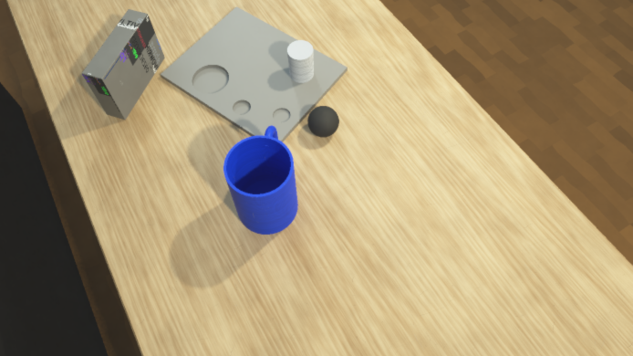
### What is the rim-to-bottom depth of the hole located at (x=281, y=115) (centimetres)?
Approximately 0.4 centimetres

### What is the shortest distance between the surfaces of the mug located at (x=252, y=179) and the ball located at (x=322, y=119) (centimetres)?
Approximately 5.4 centimetres

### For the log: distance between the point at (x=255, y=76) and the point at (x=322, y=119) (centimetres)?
Approximately 14.3 centimetres

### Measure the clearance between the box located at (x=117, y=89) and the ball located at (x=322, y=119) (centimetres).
Approximately 25.2 centimetres

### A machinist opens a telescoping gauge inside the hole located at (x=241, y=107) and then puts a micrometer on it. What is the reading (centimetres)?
Approximately 2.6 centimetres

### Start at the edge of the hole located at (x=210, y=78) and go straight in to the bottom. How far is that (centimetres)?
Approximately 0.7 centimetres

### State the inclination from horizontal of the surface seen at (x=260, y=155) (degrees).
Approximately 90°

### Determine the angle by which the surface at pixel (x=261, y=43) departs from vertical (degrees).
Approximately 90°

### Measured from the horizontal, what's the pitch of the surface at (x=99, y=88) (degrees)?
Approximately 90°

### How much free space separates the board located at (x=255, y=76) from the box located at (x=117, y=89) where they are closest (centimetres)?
Approximately 1.3 centimetres

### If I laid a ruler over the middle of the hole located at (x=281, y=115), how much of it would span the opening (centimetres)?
Approximately 2.5 centimetres

